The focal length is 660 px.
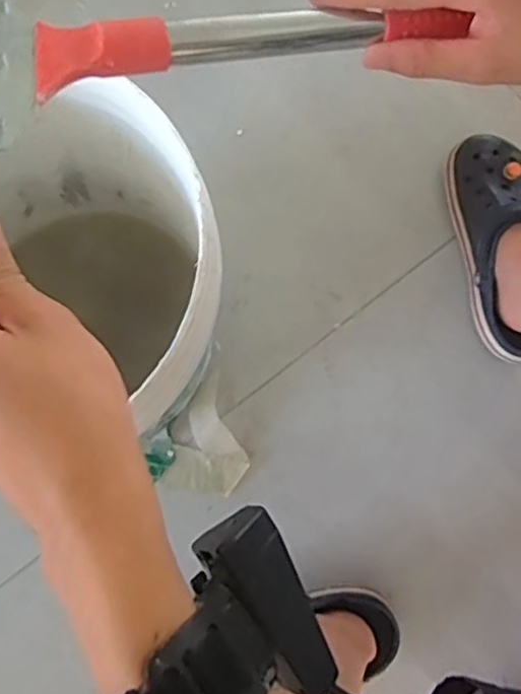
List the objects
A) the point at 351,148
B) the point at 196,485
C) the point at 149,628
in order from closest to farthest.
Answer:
the point at 149,628 < the point at 196,485 < the point at 351,148

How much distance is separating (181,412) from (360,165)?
394mm

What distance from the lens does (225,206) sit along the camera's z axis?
2.641ft

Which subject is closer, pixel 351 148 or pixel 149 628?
pixel 149 628

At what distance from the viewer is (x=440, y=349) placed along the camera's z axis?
0.804 metres

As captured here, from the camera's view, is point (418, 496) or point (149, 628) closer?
point (149, 628)

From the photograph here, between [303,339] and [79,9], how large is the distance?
54.8 cm

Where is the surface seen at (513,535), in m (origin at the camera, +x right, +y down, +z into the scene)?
(0.281, 0.204, 0.777)

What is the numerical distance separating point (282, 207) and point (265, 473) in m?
0.326

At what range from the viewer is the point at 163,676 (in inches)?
8.52

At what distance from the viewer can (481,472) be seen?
2.592ft

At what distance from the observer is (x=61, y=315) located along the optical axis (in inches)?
10.14

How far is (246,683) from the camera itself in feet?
0.755

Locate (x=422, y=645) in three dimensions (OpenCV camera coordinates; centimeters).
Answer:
(17.0, 31.0, 74.8)

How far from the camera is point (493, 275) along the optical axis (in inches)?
29.70

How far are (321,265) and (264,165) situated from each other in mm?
151

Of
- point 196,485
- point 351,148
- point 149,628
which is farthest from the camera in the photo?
point 351,148

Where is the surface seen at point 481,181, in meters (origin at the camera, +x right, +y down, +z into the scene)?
(0.262, -0.201, 0.773)

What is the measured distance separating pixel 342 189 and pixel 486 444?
14.04 inches

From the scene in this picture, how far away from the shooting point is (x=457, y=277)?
81.5 centimetres

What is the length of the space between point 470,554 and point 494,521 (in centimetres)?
4.6

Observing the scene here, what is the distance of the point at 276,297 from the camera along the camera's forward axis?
2.628 ft
